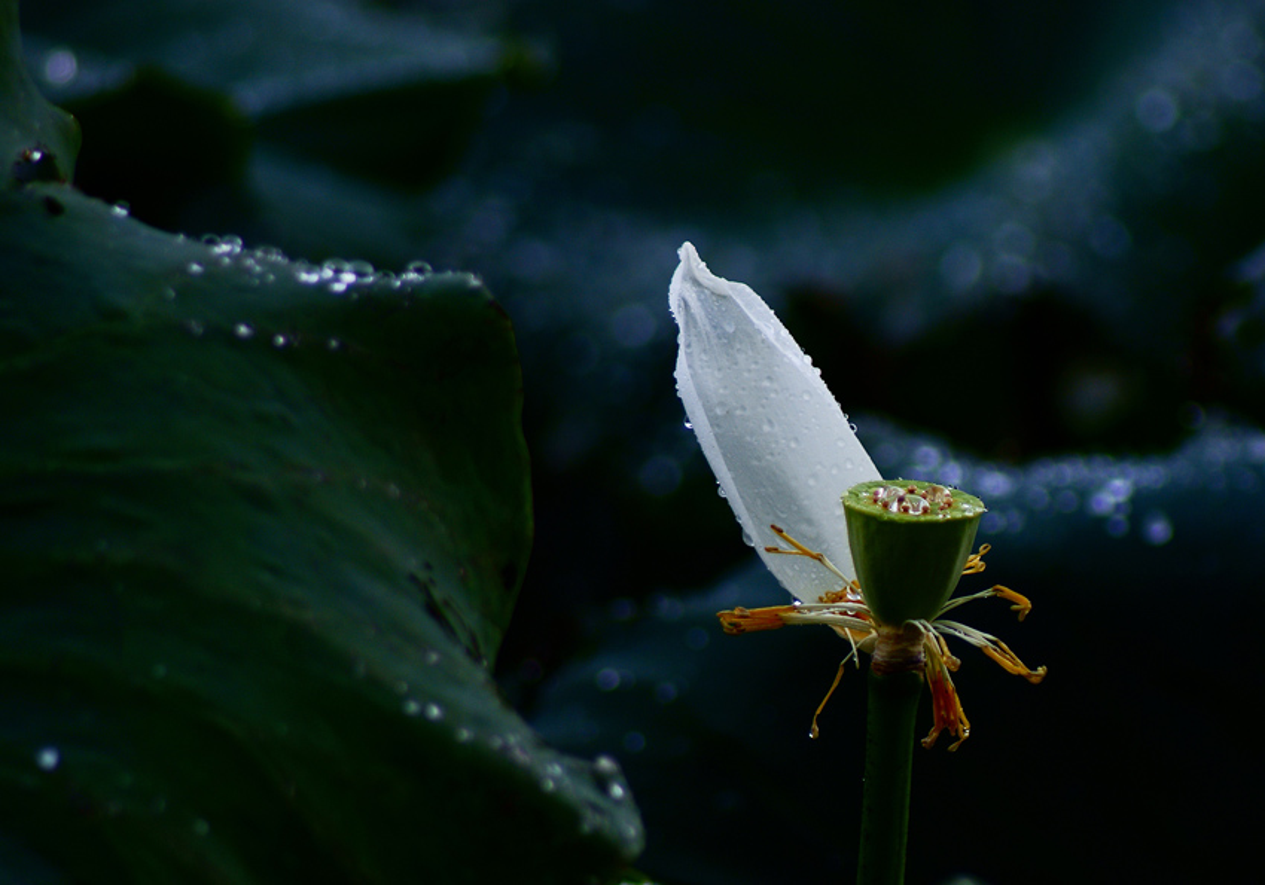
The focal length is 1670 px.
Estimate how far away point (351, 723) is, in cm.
33.0
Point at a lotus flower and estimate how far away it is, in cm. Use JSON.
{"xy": [808, 497], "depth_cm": 36.2}
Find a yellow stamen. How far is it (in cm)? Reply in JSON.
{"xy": [944, 701], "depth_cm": 34.8}
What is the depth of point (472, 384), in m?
0.379
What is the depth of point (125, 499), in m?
0.340
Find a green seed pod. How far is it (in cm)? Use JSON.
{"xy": [910, 545], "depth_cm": 32.9}
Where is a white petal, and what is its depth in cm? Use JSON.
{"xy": [767, 424], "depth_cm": 36.0}
